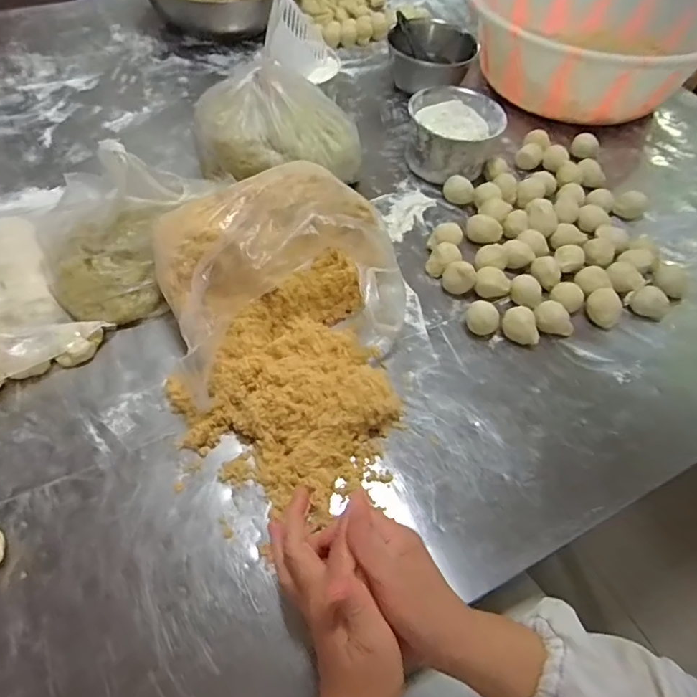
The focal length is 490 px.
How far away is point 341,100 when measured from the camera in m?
0.930

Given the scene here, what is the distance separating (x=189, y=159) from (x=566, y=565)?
1203 millimetres

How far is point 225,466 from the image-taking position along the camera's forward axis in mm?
522

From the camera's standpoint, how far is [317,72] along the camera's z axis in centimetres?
81.3

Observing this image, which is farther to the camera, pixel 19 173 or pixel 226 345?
pixel 19 173

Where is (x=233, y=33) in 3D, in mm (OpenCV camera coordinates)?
(-244, -668, 1039)

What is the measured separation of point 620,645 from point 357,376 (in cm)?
31.3

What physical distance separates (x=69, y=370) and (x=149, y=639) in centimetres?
31.8

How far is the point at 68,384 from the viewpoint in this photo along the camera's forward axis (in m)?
0.572

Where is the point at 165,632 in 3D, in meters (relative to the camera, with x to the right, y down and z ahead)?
(-0.163, 0.252, 0.434)

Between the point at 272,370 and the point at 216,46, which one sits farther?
the point at 216,46

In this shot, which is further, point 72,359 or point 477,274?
point 477,274

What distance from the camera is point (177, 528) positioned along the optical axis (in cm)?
48.7

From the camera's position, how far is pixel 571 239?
0.709 meters

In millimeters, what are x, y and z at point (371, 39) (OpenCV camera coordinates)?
(50, -663, 1056)

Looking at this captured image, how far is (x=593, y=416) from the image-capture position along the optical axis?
22.75 inches

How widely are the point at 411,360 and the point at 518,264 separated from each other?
22.6 centimetres

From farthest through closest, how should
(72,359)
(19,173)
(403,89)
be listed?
(403,89) > (19,173) > (72,359)

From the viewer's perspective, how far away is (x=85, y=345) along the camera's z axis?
0.578 metres

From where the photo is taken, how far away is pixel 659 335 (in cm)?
64.4

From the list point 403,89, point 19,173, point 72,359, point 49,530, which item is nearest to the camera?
point 49,530

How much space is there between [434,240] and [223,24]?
0.726 m

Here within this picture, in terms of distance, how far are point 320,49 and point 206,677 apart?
35.63 inches
